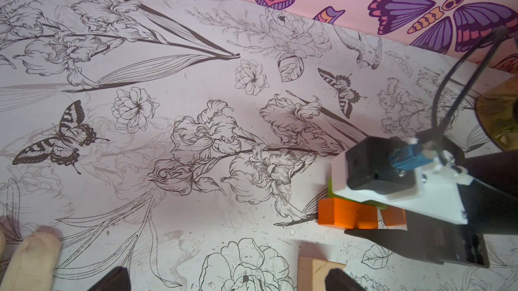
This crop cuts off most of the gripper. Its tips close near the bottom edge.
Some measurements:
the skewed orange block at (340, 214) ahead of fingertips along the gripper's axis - 122 mm
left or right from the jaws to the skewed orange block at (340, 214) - Right
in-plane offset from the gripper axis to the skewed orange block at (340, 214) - Right: 128 mm / down: 65 mm
